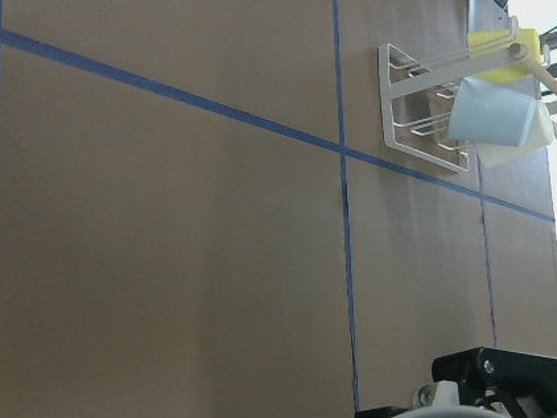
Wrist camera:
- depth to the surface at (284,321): 56.4 cm
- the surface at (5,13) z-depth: 39.4 cm
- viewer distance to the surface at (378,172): 74.0 cm
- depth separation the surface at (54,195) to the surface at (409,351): 33.7 cm
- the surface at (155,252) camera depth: 45.9 cm
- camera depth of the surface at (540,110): 73.5 cm
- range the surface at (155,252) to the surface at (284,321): 16.0 cm
